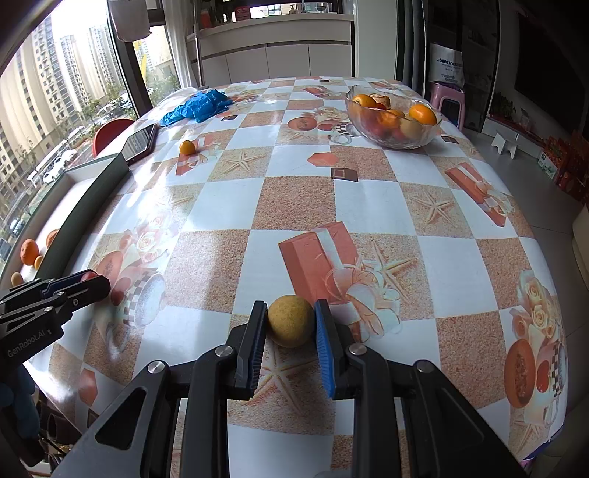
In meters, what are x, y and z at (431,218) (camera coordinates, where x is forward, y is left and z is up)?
(0.162, -0.121, 0.028)

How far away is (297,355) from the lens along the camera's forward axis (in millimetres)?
115

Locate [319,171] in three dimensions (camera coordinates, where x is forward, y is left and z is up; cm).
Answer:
(20.6, -3.0, 7.7)

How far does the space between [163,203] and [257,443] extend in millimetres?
220

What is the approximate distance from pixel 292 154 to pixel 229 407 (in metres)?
0.23

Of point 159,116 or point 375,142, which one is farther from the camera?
point 159,116

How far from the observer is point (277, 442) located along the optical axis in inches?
3.35

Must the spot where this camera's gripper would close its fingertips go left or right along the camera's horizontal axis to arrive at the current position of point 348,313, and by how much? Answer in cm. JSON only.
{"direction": "right", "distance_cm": 3.4}

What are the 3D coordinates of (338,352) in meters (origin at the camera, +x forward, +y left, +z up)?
(0.078, -0.019, -0.038)

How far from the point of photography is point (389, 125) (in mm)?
194

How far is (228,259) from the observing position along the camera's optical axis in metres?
0.15

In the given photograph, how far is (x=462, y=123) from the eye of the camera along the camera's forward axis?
43.76 inches

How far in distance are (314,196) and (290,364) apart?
0.433ft

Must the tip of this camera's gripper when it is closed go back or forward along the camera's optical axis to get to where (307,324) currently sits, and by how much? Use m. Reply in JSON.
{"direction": "back", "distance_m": 0.021}

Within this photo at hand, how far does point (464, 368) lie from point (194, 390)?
145 mm

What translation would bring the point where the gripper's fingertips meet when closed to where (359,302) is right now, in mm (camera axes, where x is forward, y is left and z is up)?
(0, -42, 6)

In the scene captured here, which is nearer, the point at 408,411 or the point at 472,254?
the point at 408,411

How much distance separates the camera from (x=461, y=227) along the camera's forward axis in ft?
0.51

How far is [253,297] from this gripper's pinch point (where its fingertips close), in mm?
25

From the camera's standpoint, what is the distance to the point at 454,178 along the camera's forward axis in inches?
7.58

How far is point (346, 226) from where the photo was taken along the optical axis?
16.4 cm

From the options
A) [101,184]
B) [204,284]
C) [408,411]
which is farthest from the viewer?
[101,184]

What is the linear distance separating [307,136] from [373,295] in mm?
211

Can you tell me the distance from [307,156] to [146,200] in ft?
0.60

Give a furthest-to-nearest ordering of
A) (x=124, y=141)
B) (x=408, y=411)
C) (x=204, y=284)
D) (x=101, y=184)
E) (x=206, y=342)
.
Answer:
(x=124, y=141) > (x=101, y=184) > (x=204, y=284) > (x=206, y=342) > (x=408, y=411)

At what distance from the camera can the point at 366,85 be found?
41.7 centimetres
